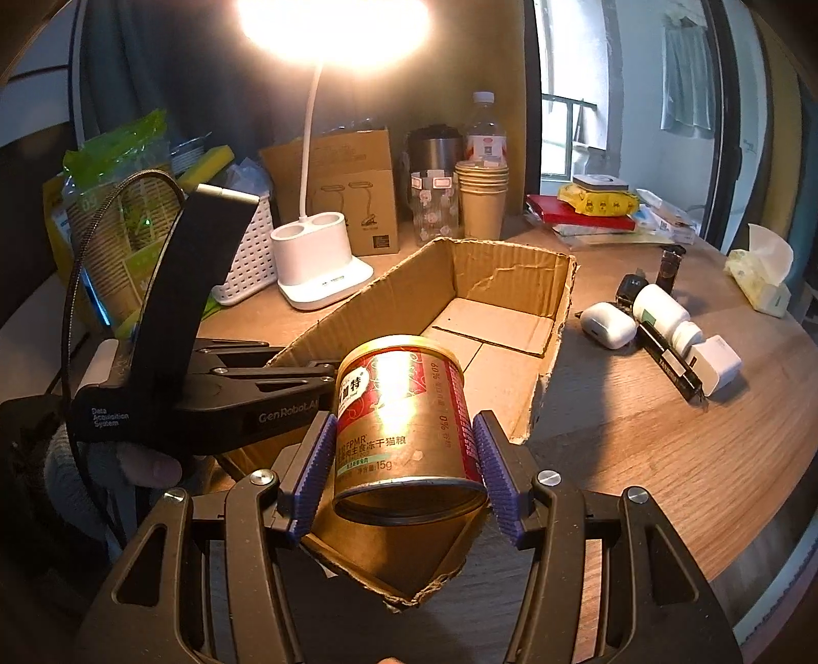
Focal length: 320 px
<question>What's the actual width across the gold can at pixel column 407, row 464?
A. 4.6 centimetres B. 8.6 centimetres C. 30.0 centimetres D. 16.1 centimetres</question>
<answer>A</answer>
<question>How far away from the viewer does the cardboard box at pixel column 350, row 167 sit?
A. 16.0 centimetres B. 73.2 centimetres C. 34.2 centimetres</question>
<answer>C</answer>
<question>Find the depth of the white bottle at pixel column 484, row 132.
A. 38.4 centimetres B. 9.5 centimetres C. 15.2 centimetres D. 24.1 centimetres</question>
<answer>A</answer>
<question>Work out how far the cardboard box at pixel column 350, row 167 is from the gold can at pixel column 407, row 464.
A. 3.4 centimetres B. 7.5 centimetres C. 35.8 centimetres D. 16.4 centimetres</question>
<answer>C</answer>
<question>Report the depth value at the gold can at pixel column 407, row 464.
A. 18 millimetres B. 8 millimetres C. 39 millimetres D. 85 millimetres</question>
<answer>D</answer>
